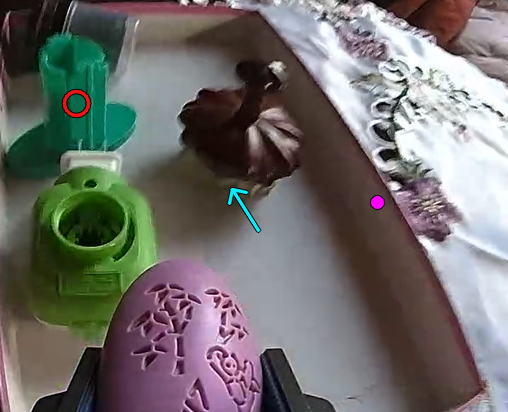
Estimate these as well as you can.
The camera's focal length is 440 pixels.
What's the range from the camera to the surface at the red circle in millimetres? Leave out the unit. 189
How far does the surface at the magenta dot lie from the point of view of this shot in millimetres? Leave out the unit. 229
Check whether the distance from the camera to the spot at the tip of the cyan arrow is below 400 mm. yes
